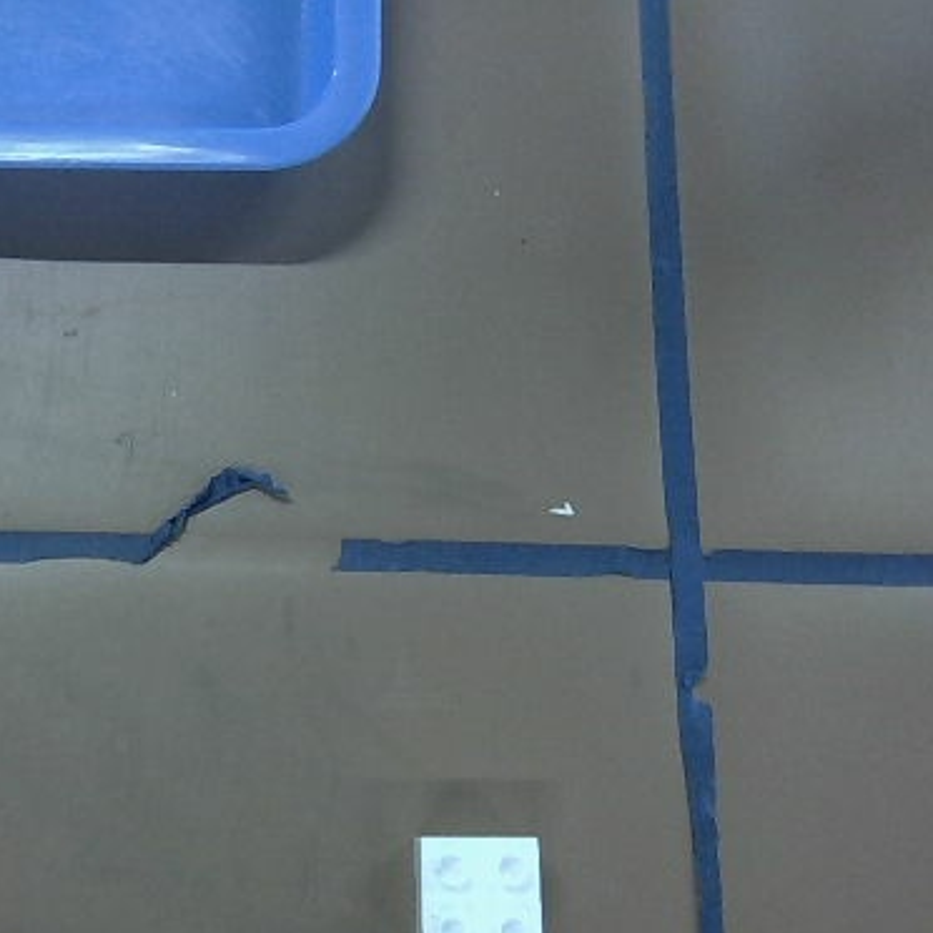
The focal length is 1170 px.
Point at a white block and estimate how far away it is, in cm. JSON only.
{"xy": [477, 881], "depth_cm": 30.9}
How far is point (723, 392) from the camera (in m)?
0.365
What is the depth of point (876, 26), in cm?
39.8
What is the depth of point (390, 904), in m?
0.328
